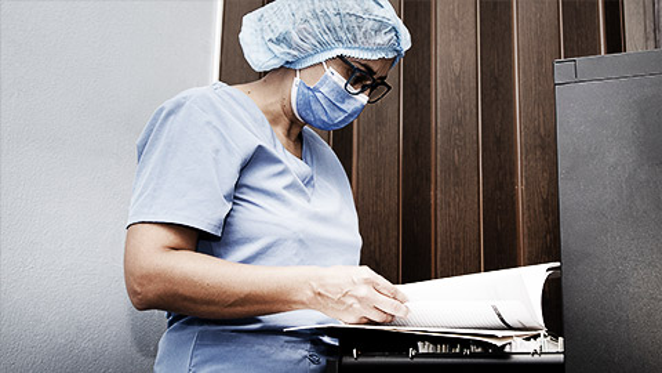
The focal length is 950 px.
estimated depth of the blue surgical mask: 1.5 metres.
